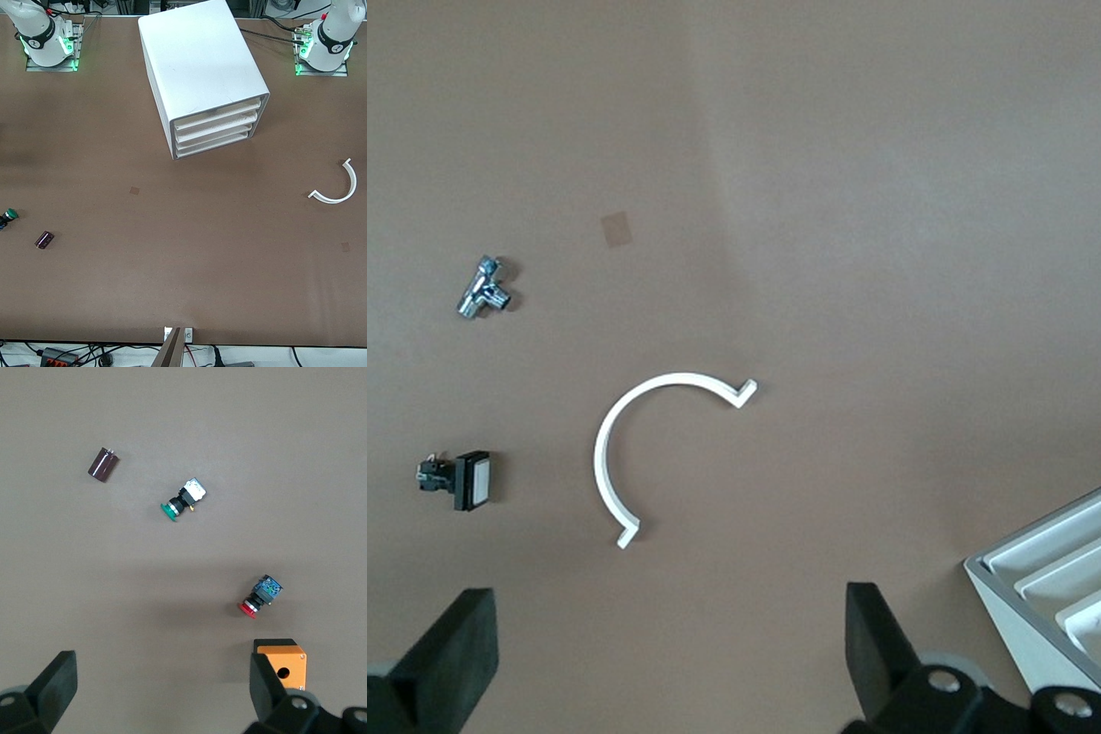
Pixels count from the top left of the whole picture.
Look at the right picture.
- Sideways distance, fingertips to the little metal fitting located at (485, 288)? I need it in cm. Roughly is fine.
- left by 20 cm
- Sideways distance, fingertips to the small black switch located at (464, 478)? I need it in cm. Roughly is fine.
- left by 21 cm
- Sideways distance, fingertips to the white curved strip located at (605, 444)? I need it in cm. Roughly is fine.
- left by 9 cm
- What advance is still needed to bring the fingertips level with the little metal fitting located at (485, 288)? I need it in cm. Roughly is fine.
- about 38 cm
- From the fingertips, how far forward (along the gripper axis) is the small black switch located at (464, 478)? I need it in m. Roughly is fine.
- about 0.36 m
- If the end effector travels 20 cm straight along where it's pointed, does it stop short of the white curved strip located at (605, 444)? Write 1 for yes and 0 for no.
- 1
